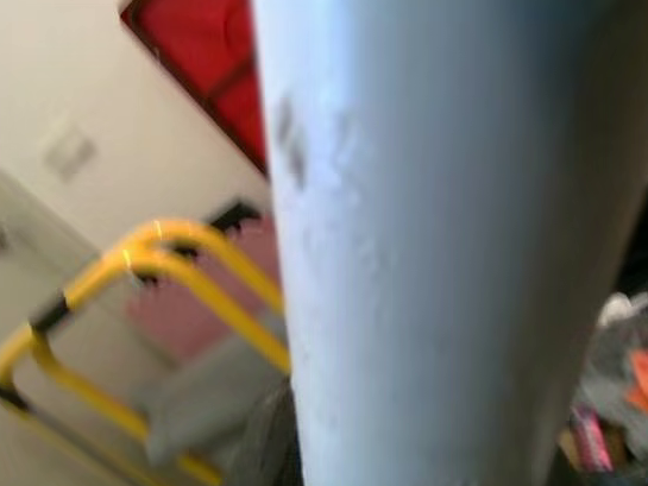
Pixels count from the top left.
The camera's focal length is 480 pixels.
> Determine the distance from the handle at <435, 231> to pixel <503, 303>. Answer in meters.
0.012 m.
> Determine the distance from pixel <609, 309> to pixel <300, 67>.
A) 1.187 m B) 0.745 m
B) 0.745 m
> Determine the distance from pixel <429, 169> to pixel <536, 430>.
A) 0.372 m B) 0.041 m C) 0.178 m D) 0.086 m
B) 0.041 m
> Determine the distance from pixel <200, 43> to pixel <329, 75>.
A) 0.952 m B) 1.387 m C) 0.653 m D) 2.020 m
A) 0.952 m
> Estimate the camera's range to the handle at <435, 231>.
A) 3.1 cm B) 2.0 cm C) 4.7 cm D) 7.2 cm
C) 4.7 cm
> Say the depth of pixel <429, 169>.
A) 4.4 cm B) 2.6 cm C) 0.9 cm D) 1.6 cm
A) 4.4 cm
